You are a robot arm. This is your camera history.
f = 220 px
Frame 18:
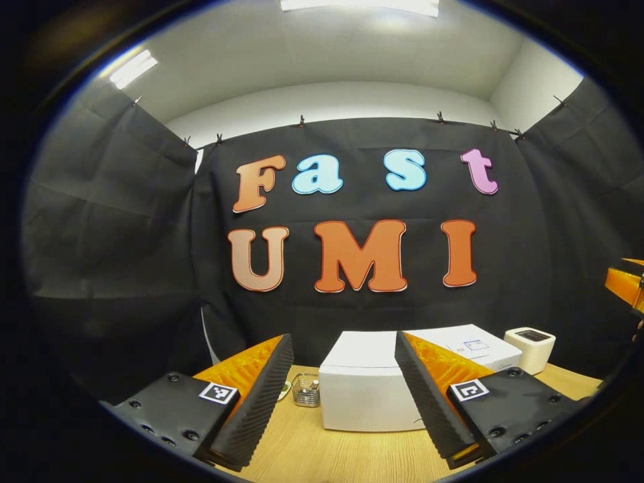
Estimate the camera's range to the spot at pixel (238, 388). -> 7.2cm.
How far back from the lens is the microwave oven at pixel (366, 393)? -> 29.5cm.
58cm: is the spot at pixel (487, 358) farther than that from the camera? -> No.
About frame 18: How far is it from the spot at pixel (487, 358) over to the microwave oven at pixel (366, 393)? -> 25.2cm.
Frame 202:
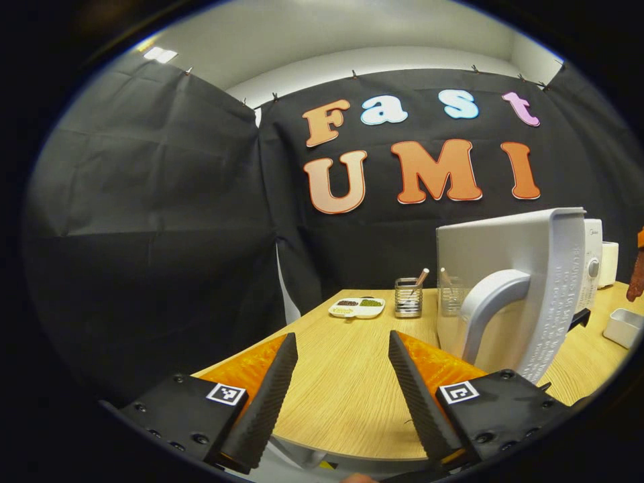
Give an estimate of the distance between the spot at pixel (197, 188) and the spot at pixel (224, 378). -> 83.0cm.
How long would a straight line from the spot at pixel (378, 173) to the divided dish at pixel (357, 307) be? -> 64.9cm.
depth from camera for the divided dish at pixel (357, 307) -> 62.7cm.
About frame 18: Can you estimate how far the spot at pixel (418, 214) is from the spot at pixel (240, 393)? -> 88.6cm.
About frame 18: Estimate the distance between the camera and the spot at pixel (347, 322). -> 80.0cm.
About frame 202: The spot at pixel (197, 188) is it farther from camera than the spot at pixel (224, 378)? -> Yes.
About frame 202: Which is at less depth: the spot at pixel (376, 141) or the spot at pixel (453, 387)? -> The spot at pixel (453, 387).
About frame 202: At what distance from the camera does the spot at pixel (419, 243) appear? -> 83.4cm.
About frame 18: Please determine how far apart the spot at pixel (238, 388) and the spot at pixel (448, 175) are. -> 105.3cm.
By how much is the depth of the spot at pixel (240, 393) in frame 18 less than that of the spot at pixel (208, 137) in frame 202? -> 71.2cm.
